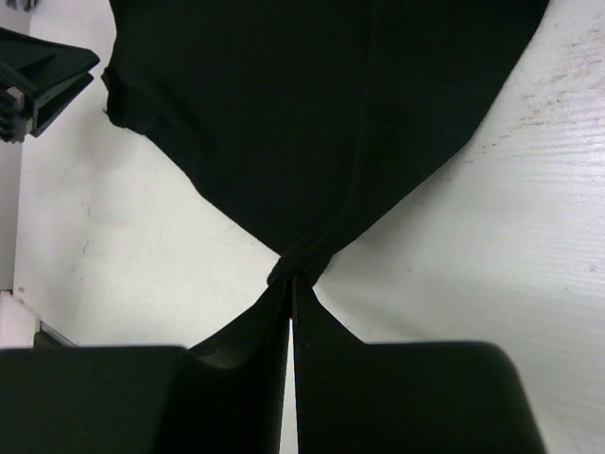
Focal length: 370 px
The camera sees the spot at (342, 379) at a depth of 3 cm.
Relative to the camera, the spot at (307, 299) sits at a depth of 11 cm.
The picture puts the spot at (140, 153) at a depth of 36 cm.
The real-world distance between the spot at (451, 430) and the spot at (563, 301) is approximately 15 cm.
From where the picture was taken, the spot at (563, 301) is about 15 cm away.
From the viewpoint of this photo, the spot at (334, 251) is 19 cm away.
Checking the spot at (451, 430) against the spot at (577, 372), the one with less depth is the spot at (451, 430).
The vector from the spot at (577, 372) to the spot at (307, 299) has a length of 12 cm.
